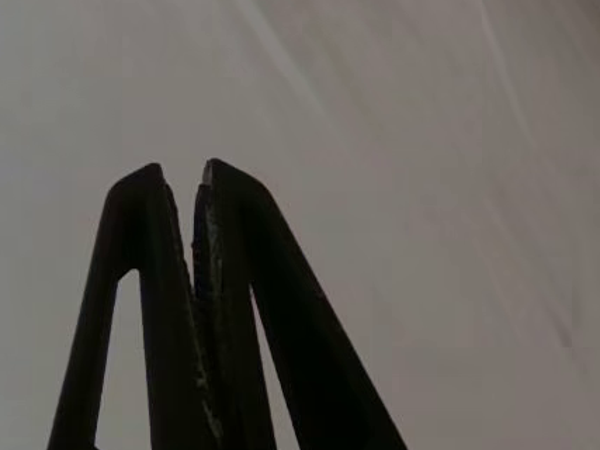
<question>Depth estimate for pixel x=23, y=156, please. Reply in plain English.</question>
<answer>From where the picture was taken, pixel x=23, y=156 is about 22.4 cm away.</answer>
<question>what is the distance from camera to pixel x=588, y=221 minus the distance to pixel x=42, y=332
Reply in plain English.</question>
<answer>Depth-wise, pixel x=588, y=221 exceeds pixel x=42, y=332 by 5.7 cm.</answer>
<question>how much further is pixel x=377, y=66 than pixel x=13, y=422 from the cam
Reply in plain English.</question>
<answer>Pixel x=377, y=66 is more remote from the camera than pixel x=13, y=422 by 4.8 cm.</answer>
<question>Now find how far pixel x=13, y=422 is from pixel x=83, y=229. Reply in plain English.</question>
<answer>The vector from pixel x=83, y=229 to pixel x=13, y=422 has a length of 5.1 cm.</answer>
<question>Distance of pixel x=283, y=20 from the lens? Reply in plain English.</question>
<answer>Pixel x=283, y=20 lies at roughly 25.8 cm from the camera.</answer>
